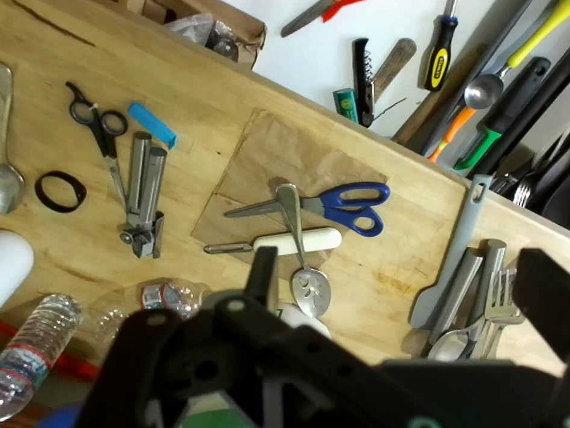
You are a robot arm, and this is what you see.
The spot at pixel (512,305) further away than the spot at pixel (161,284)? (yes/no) no
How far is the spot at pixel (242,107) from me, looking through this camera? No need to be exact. about 467 millimetres
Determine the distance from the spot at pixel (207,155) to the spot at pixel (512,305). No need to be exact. about 420 millimetres
